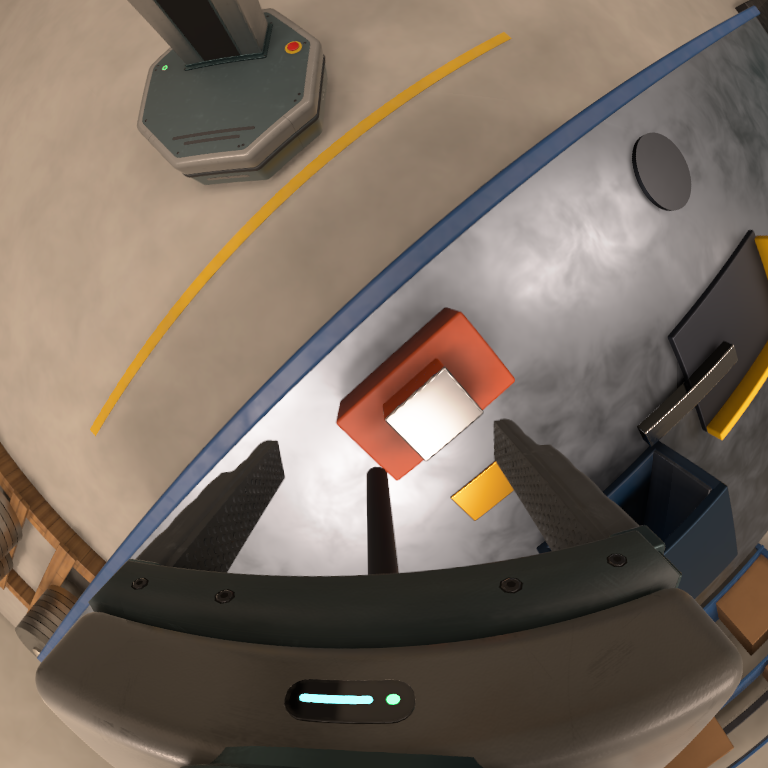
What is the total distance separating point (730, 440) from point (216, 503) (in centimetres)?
69.6

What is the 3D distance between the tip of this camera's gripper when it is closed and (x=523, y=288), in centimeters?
23.8

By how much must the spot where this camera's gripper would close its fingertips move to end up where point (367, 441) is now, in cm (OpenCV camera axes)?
(-1.5, 1.2, 11.2)

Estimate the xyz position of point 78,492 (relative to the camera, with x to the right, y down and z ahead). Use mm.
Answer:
(-1467, 521, 1319)

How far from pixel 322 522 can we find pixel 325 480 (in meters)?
0.058

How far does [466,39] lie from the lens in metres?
0.922

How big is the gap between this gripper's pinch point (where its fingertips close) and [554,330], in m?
0.253

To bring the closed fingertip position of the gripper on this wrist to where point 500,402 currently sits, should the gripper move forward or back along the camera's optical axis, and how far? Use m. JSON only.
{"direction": "forward", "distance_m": 0.173}

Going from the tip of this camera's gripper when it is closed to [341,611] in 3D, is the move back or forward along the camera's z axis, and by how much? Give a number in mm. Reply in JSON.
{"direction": "back", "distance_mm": 144}

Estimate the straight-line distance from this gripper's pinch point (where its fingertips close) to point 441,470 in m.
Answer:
0.208

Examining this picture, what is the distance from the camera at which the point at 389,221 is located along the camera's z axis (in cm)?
110.9

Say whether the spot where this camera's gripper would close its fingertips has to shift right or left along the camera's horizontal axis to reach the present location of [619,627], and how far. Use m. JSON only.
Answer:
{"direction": "right", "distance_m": 0.038}

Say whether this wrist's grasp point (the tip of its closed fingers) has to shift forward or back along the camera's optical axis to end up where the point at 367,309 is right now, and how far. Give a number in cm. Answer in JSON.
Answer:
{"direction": "forward", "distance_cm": 12.4}

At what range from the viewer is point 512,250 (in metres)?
0.337

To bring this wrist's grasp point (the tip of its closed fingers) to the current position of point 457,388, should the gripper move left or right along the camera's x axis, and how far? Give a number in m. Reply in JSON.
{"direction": "right", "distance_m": 0.053}

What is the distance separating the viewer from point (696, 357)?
364mm

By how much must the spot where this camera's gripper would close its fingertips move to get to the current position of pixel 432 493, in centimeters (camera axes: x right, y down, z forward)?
(5.3, 8.5, 19.7)

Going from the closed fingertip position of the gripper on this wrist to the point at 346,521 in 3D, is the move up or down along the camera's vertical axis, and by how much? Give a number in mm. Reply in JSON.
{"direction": "down", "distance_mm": 120}

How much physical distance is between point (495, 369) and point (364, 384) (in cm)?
11.8

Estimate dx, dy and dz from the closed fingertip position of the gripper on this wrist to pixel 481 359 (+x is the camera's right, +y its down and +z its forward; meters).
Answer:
(0.080, -0.058, 0.098)
